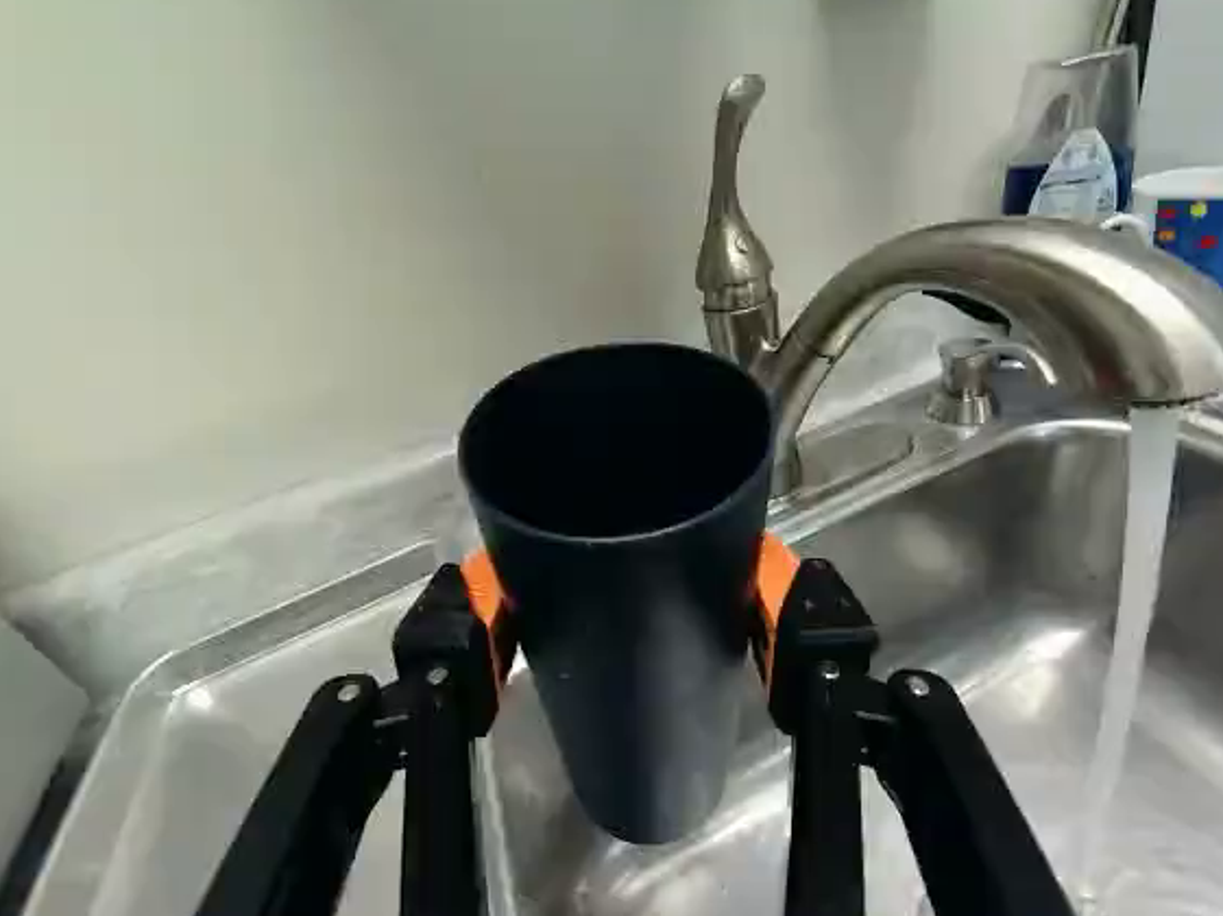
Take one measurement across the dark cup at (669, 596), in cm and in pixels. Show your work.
Physical size ≈ 14.1 cm
Endpoints: (583, 350), (727, 762)
Apparent size = √((727 - 583)² + (762 - 350)²) = 436 px
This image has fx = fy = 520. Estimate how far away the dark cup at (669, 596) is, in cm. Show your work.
Depth = focal length · physical size / apparent size = 520 · 14.1 / 436 = 16.8 cm
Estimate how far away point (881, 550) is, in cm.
40.1
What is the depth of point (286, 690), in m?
0.363
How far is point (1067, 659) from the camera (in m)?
0.447
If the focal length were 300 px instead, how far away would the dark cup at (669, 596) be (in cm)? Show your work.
Depth = focal length · physical size / apparent size = 300 · 14.1 / 436 = 9.7 cm
